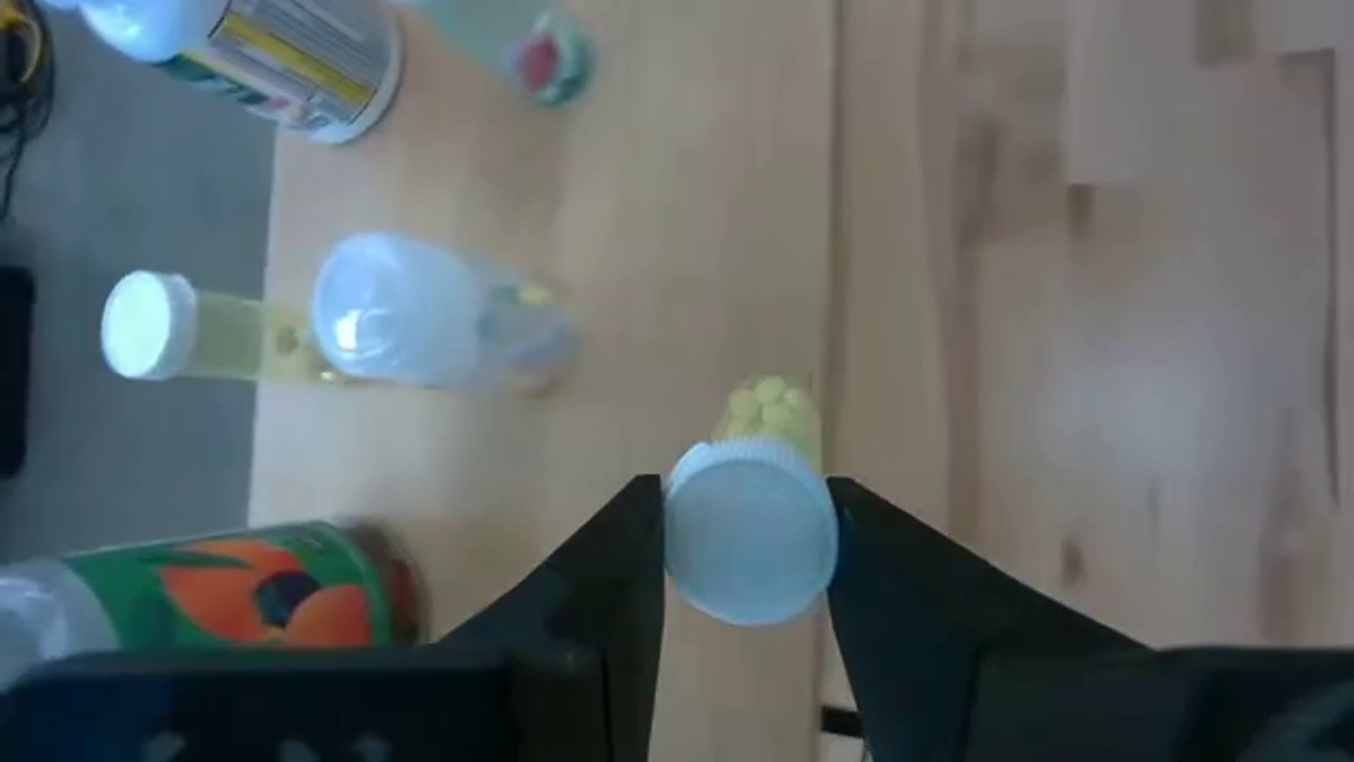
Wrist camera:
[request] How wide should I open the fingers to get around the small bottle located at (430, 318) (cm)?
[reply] 2.9 cm.
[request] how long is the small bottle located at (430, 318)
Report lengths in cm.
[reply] 6.4 cm.
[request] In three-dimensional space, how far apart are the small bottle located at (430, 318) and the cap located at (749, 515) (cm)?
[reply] 8.2 cm.
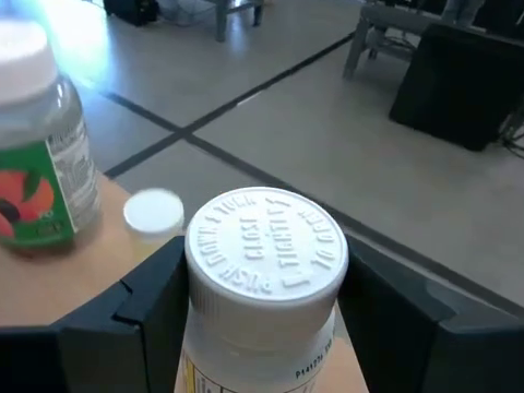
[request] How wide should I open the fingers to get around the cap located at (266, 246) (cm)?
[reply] 3.9 cm.
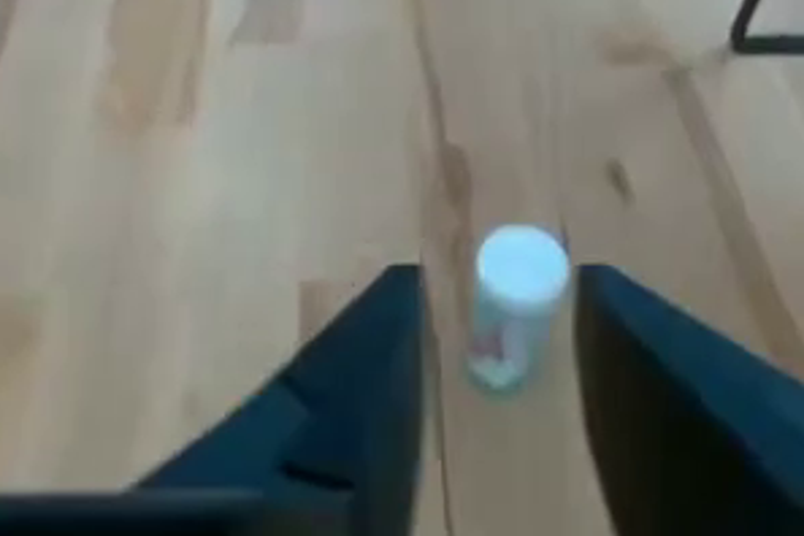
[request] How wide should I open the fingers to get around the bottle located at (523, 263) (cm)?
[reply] 2.4 cm.
